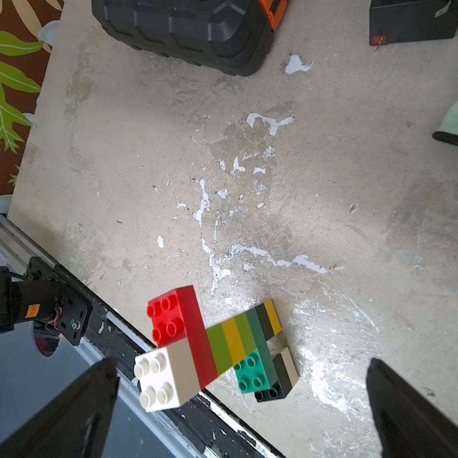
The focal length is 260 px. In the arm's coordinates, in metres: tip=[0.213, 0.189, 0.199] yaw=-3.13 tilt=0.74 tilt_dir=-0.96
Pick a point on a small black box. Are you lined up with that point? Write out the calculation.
Small black box: pixel (404, 21)
Spot straight below the gripper: (322, 304)
Error right in the picture: about 0.083 m
Error up in the picture: about 0.235 m
Picture right, in the arm's axes = (cos(yaw), sin(yaw)) = (cos(-3.13), sin(-3.13)) = (-1.000, -0.012)
Picture up, in the arm's axes = (-sin(yaw), cos(yaw)) = (0.012, -1.000)
Move = error right * picture right + error up * picture up = 0.083 * (-1.000, -0.012) + 0.235 * (0.012, -1.000) = (-0.080, -0.236) m
New position = tip + move = (0.213, 0.189) + (-0.080, -0.236) = (0.133, -0.047) m
Distance to move = sqrt((-0.080)^2 + (-0.236)^2) = 0.249 m
Lined up (within 0.02 m)? 0.249 >= 0.02, so no
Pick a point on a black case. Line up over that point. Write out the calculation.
Black case: pixel (219, 34)
Spot straight below the gripper: (322, 304)
Error right in the picture: about -0.080 m
Error up in the picture: about 0.253 m
Picture right, in the arm's axes = (cos(yaw), sin(yaw)) = (cos(-3.13), sin(-3.13)) = (-1.000, -0.012)
Picture up, in the arm's axes = (-sin(yaw), cos(yaw)) = (0.012, -1.000)
Move = error right * picture right + error up * picture up = -0.080 * (-1.000, -0.012) + 0.253 * (0.012, -1.000) = (0.083, -0.252) m
New position = tip + move = (0.213, 0.189) + (0.083, -0.252) = (0.296, -0.063) m
Distance to move = sqrt(0.083^2 + (-0.252)^2) = 0.265 m
Lined up already (within 0.02 m)? 0.265 >= 0.02, so no
